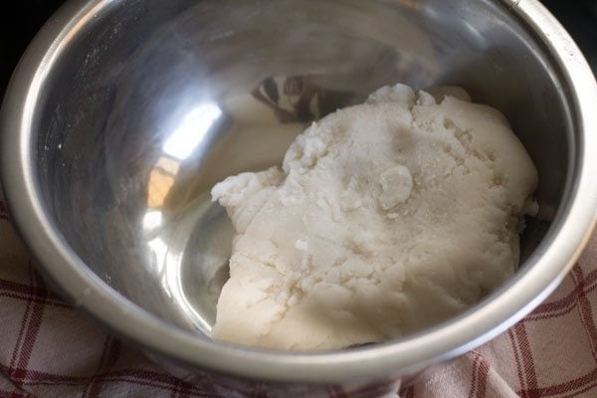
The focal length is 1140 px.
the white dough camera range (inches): 19.8
